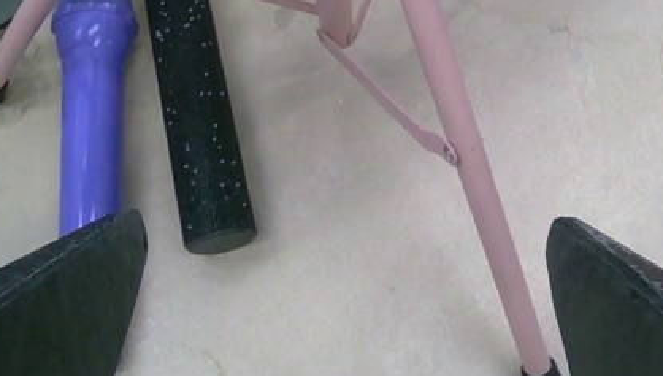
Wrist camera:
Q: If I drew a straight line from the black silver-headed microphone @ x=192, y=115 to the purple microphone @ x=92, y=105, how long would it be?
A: approx 5.9 centimeters
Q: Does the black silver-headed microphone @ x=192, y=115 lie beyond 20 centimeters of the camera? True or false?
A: true
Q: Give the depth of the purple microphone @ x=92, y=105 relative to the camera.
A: It's 39.3 centimeters away.
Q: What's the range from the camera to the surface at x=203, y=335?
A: 37.8 centimeters from the camera.
